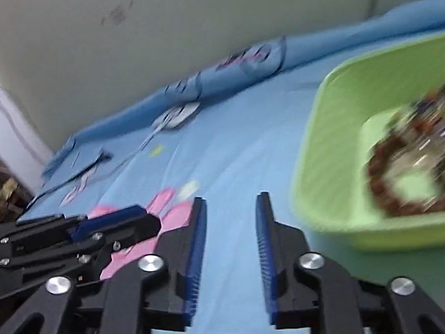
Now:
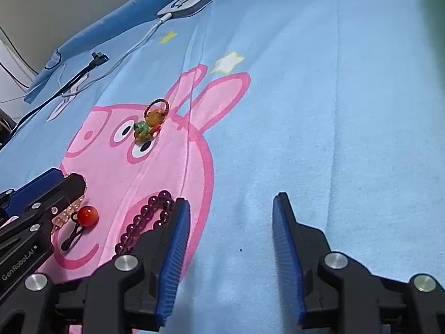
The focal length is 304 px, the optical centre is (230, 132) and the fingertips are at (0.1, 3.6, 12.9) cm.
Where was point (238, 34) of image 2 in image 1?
[200, 162]
